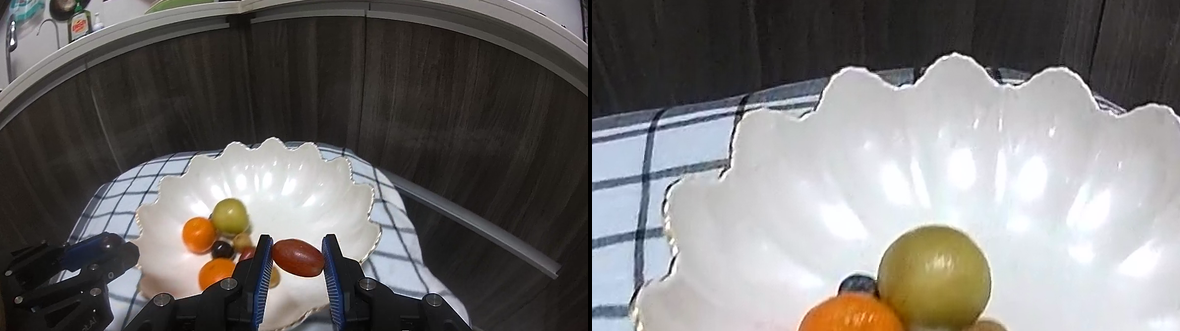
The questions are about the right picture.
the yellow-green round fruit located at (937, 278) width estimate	4.4 cm.
